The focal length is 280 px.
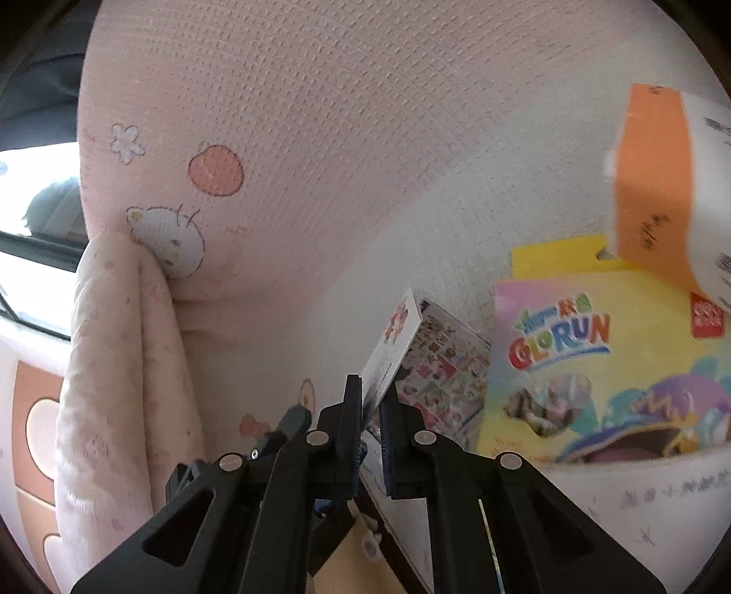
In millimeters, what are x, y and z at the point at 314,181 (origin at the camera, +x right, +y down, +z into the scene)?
(-49, -118, 240)

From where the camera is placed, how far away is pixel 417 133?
186 mm

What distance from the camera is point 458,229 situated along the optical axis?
0.19m

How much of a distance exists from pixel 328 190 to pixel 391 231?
0.07m

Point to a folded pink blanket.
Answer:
(119,365)

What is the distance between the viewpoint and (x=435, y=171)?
0.21 meters

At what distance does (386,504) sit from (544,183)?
0.25 meters

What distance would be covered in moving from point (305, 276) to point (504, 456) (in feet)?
1.04

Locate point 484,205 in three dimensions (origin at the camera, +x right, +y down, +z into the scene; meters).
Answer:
(0.078, -0.069, 0.169)

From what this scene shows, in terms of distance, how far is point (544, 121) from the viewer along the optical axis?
12.7 centimetres

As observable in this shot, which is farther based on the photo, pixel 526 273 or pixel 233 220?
pixel 233 220

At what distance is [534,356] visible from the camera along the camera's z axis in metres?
0.11

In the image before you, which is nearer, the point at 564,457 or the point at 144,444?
the point at 564,457

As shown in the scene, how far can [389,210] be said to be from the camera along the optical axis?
0.25m

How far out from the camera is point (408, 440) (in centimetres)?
8.0

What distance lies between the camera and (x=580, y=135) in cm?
10.6

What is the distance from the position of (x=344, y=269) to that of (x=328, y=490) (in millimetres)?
265

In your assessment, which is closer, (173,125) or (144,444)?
(173,125)
